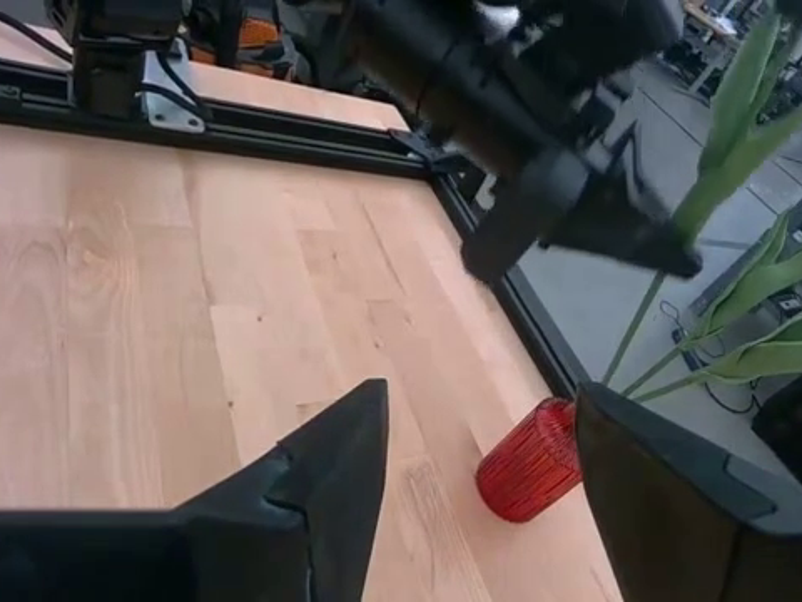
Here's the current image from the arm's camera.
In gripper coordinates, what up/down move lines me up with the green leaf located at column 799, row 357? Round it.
6 cm down.
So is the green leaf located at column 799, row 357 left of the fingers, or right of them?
Right.
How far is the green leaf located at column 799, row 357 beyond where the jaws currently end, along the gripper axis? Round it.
Approximately 14 cm.
